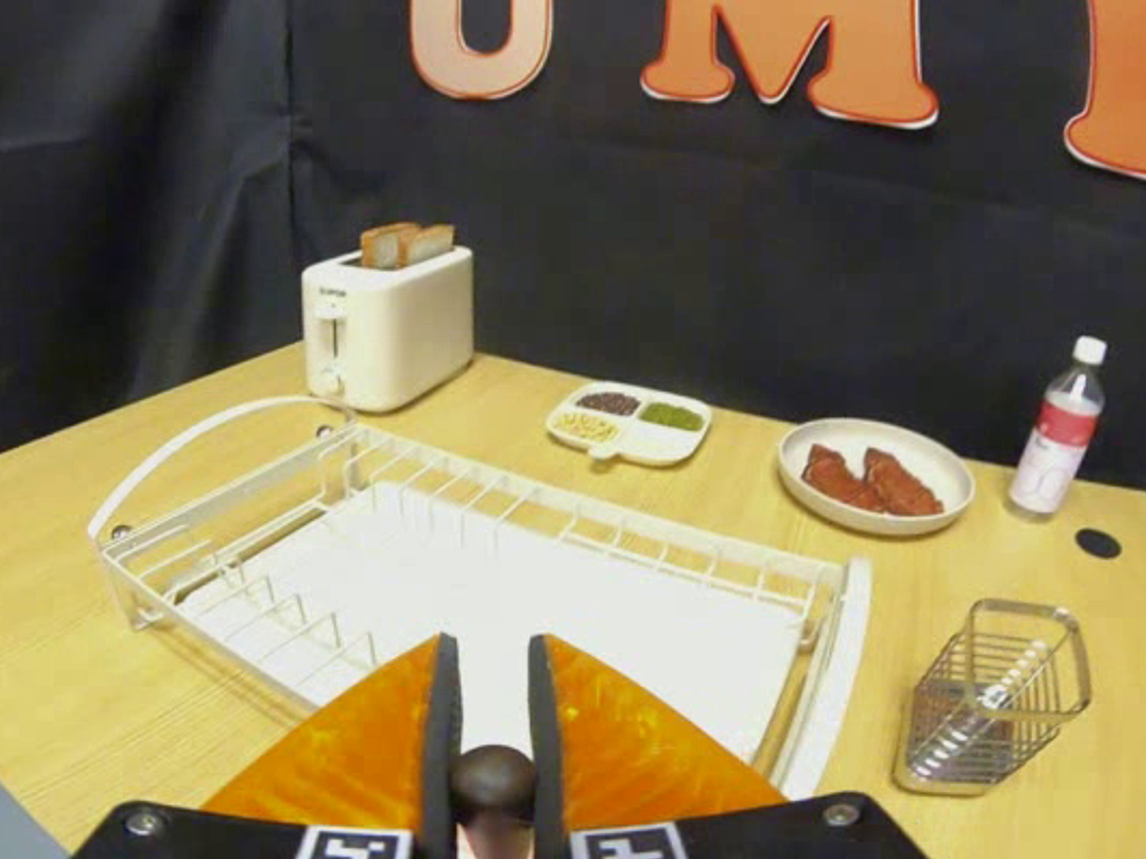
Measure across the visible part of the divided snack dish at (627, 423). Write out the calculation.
Physical size ≈ 16.5 cm
Edges: (547, 411), (704, 438)
Size in the image = √((704 − 547)² + (438 − 411)²) = 159 px
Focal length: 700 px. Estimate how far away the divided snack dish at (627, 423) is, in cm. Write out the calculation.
Distance = focal length × physical size / size in the image = 700 × 16.5 / 159 = 72.6 cm
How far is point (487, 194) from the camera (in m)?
1.004
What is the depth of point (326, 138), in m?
1.159
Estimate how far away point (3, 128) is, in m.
0.807
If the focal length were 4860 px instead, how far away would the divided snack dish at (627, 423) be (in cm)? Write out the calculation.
Distance = focal length × physical size / size in the image = 4860 × 16.5 / 159 = 504.3 cm
